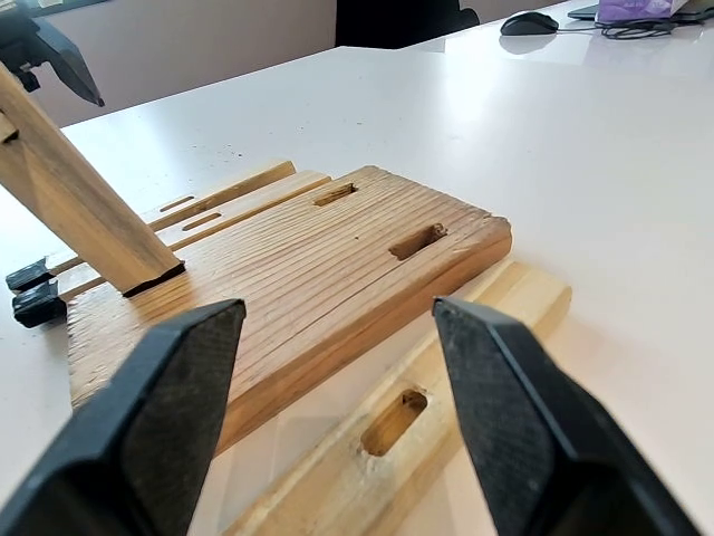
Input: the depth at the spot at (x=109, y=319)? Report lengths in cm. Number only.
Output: 17.7
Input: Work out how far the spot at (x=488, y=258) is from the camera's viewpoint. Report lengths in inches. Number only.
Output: 7.1
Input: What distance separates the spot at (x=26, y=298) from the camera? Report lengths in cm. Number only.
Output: 21.4
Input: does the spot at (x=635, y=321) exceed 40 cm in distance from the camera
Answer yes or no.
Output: No
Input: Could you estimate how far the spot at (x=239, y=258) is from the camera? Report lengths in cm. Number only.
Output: 19.6
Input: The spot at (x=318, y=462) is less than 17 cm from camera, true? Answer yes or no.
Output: Yes
